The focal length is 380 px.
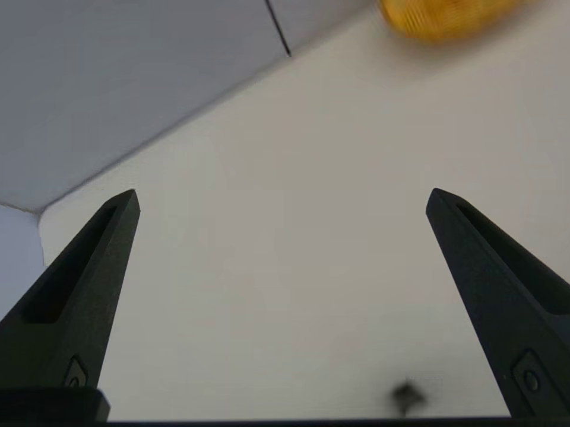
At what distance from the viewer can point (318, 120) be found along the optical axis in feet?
1.423

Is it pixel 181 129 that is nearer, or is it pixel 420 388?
pixel 420 388

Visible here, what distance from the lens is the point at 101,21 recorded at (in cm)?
33.6

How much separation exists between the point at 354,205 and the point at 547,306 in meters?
0.316

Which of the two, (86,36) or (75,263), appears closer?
(75,263)

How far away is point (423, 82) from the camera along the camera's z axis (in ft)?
1.346

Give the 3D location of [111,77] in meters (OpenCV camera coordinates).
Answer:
(-0.181, -0.142, 0.388)

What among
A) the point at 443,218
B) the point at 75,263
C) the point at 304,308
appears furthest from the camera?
the point at 304,308

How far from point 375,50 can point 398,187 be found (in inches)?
6.45

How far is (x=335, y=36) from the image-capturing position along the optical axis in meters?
0.457

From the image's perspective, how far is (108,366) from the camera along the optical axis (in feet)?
1.406

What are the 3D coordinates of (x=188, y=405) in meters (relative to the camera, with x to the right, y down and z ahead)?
(-0.101, 0.201, 0.391)

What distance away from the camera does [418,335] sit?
0.349m

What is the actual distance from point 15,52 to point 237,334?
1.109 ft

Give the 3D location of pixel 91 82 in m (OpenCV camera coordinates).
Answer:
(-0.200, -0.136, 0.383)

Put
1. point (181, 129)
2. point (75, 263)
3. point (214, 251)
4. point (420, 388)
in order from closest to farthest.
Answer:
1. point (75, 263)
2. point (420, 388)
3. point (214, 251)
4. point (181, 129)

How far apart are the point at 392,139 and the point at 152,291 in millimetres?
316

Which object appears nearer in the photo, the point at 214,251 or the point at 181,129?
the point at 214,251

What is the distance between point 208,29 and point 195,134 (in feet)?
0.422

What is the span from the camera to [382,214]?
1.269 ft

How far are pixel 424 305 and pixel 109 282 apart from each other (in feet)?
1.049

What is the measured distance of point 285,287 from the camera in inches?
15.55

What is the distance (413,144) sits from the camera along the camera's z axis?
0.396m
